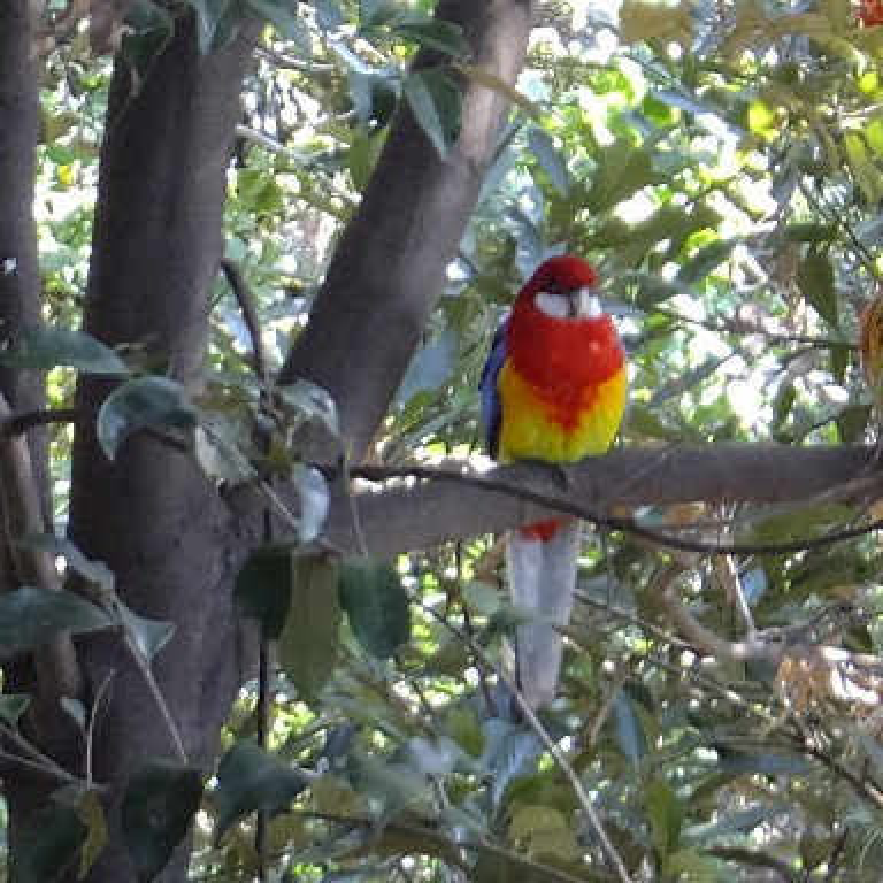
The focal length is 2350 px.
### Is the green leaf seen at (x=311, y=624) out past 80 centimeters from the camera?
yes

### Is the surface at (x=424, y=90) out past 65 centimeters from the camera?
yes

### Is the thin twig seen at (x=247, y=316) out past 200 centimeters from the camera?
no

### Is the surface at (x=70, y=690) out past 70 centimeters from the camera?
yes

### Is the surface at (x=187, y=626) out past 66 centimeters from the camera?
yes

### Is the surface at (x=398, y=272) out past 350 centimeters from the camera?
no

